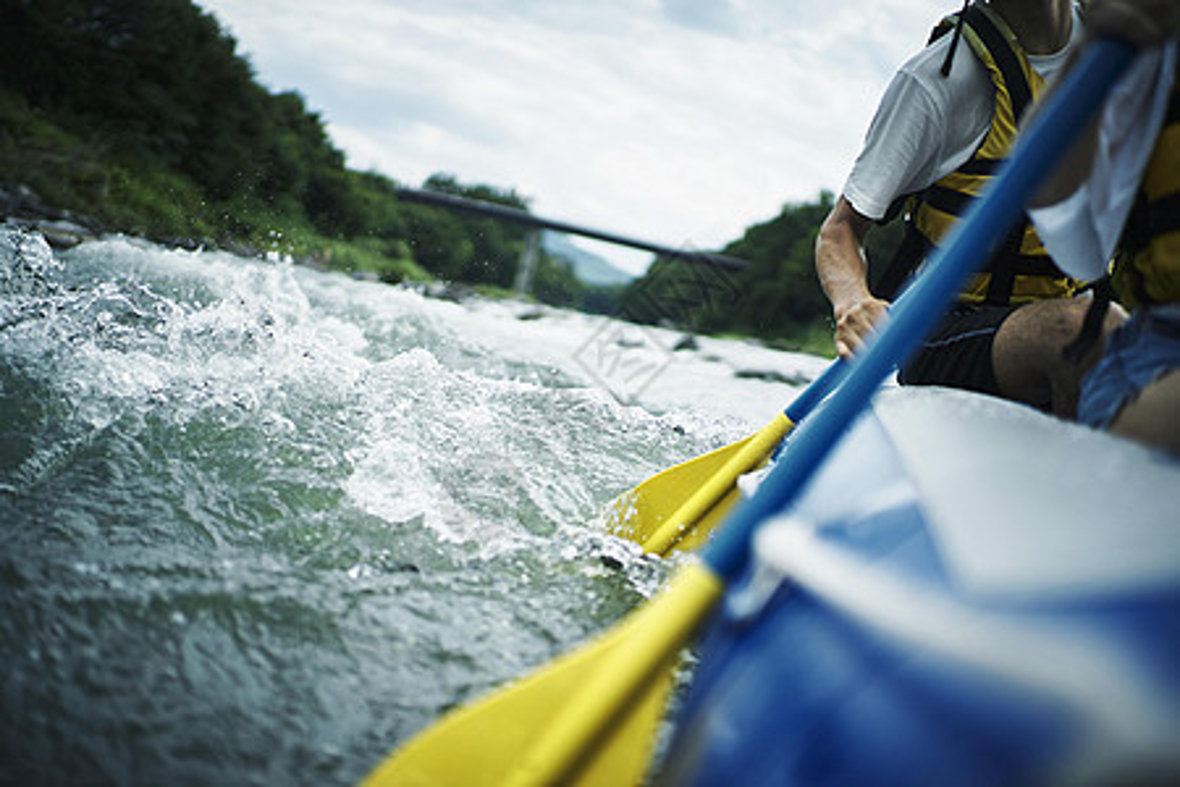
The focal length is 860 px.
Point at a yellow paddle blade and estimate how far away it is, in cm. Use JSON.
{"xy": [693, 494], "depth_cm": 172.8}
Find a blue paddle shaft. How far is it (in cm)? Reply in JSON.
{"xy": [924, 297], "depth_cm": 89.7}
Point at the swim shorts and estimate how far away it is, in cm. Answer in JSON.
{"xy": [958, 350], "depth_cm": 153.0}
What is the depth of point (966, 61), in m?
1.638
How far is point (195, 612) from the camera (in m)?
1.228
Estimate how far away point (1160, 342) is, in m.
1.051
